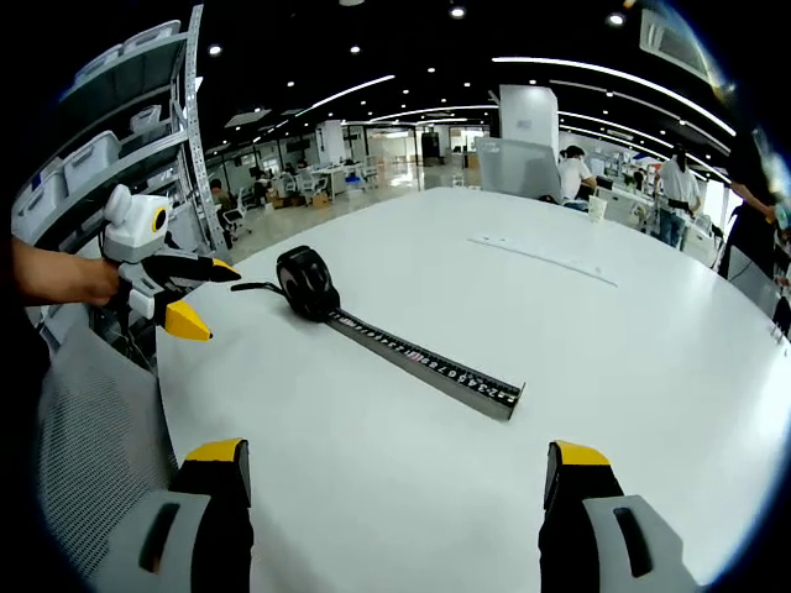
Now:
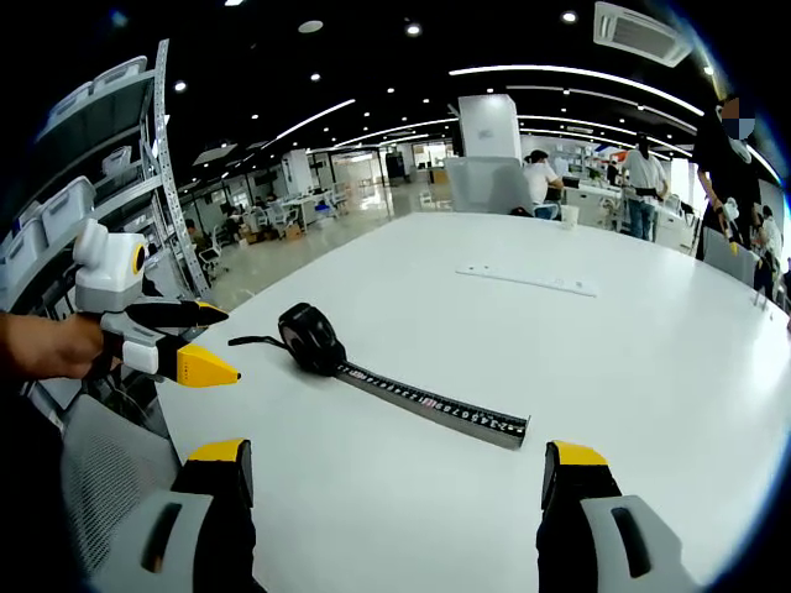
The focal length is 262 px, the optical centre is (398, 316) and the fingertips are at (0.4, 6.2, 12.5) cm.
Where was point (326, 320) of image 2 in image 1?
[323, 264]
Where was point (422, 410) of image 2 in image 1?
[408, 365]
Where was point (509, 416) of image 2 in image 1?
[501, 382]
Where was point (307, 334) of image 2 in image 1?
[300, 274]
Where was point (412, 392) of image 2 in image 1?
[399, 343]
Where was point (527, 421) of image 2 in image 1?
[520, 390]
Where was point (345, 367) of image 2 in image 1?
[336, 314]
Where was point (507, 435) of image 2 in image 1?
[496, 403]
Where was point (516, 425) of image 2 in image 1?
[508, 392]
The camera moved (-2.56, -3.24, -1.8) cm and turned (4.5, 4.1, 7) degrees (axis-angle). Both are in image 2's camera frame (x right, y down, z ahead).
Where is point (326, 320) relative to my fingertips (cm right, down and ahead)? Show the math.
In image 1: (323, 264)
Lens distortion: too large to triangulate
Estimated depth ≈ 31.4 cm
Right of the camera ≈ -8.8 cm
Down from the camera ≈ 0.6 cm
From the fingertips = (right, down, depth) − fingertips = (-8.8, 0.6, 31.4) − (0.4, 6.2, 12.5) = (-9.2, -5.6, 18.9) cm
Is that point where the fingertips would close? no
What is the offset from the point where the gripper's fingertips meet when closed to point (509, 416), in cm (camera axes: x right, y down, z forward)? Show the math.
In image 1: (501, 382)
Lens distortion: too large to triangulate
Estimated depth ≈ 21.6 cm
Right of the camera ≈ 10.4 cm
Down from the camera ≈ 9.4 cm
From the fingertips = (right, down, depth) − fingertips = (10.4, 9.4, 21.6) − (0.4, 6.2, 12.5) = (10.0, 3.2, 9.1) cm
Is that point where the fingertips would close? no
